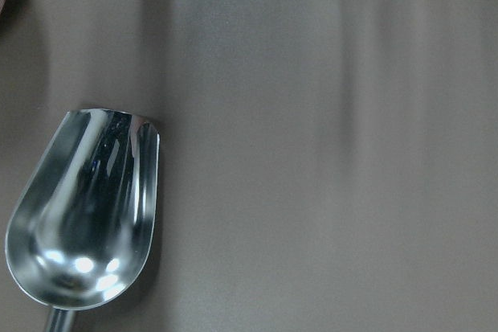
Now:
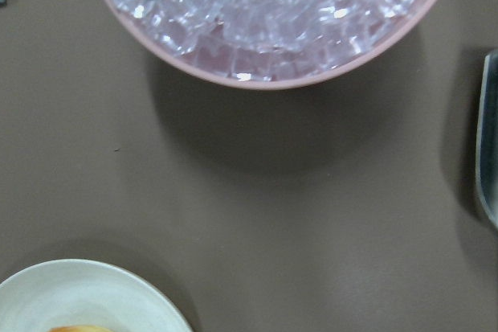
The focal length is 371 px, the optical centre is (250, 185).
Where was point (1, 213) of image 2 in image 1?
out of view
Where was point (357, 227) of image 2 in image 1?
out of view
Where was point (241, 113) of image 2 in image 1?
out of view
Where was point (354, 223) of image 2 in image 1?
out of view
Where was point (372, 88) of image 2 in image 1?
out of view
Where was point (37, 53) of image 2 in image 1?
out of view
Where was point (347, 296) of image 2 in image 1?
out of view
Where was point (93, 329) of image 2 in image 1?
out of view
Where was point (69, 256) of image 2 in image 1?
out of view
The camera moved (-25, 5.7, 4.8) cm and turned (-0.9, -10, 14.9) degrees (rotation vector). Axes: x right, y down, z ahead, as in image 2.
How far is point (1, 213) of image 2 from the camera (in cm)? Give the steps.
Match in image 1: out of view, so can't triangulate
Depth ~ 31.1 cm
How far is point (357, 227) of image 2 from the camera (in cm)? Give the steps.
Match in image 1: out of view, so can't triangulate
Depth ~ 28.0 cm
